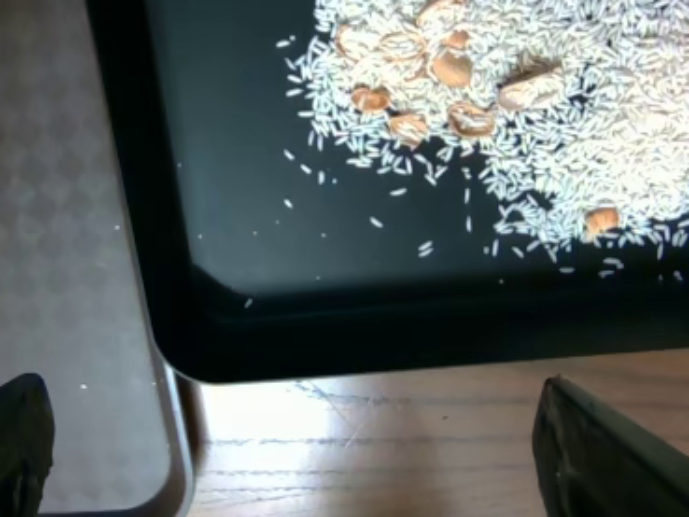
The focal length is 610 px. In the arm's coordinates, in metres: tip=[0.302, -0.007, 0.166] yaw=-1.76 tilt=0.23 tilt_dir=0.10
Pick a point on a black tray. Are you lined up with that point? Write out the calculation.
Black tray: at (193, 2)
Where the gripper would land: (314, 204)
Error right in the picture ≈ -0.051 m
Error up in the picture ≈ 0.085 m
Picture right, in the arm's axes = (cos(yaw), sin(yaw)) = (cos(-1.76), sin(-1.76)) = (-0.188, -0.982)
Picture up, in the arm's axes = (-sin(yaw), cos(yaw)) = (0.982, -0.188)
Move = error right × picture right + error up × picture up = -0.051 × (-0.188, -0.982) + 0.085 × (0.982, -0.188) = (0.093, 0.034) m
Goal = tip + move = (0.302, -0.007) + (0.093, 0.034) = (0.395, 0.027) m
Distance to move = √(0.093² + 0.034²) = 0.099 m
Lined up (within 0.02 m)? 0.099 ≥ 0.02, so no
